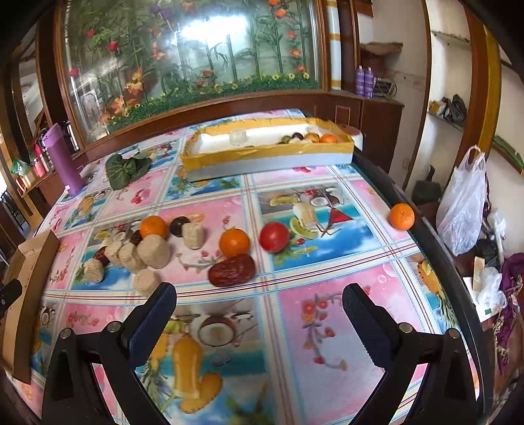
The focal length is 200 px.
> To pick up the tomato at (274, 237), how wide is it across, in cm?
3.0cm
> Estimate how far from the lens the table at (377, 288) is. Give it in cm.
16.1cm
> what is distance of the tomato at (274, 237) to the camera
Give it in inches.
7.6in
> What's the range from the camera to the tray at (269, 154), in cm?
29.2cm
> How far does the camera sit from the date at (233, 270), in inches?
6.6in
